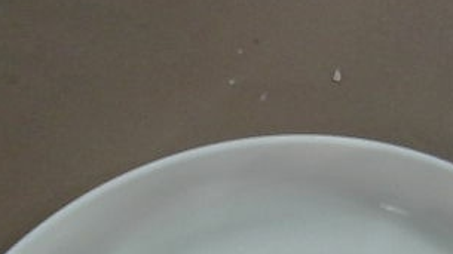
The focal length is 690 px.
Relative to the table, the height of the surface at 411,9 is 0.000 meters.
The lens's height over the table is 0.167 meters.
